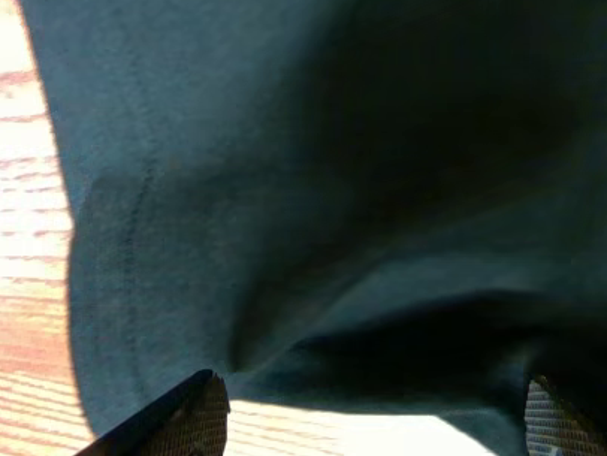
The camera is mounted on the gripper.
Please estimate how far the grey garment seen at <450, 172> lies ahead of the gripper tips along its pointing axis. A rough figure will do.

2 cm

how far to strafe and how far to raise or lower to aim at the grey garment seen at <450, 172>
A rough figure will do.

right: 2 cm, up: 4 cm

